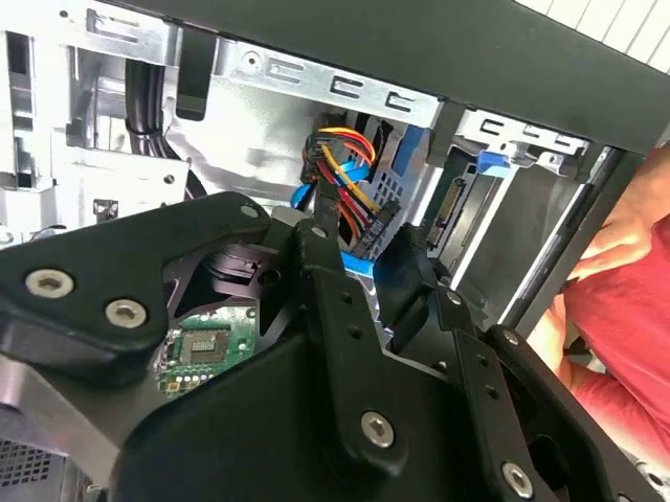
Let me know the depth of the red sleeve @ x=628, y=303. Answer in a sentence.
It's 27.1 inches away.
Can you tell how far pixel x=521, y=371 is from the camera? Tell me briefly.
4.1 inches, roughly.
Figure out whether pixel x=150, y=379 or pixel x=467, y=311 is nearer the camera. Tell me briefly.
Pixel x=150, y=379.
